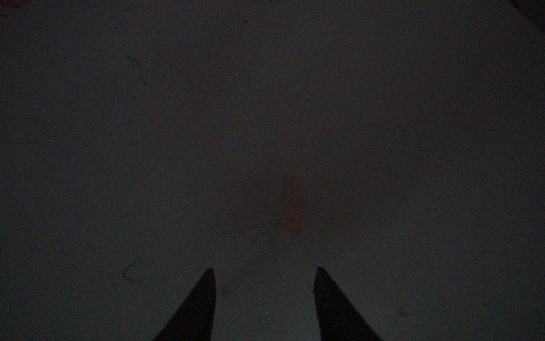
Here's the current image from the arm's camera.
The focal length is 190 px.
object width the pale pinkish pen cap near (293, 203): 0.7 inches
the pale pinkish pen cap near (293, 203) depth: 5.9 inches
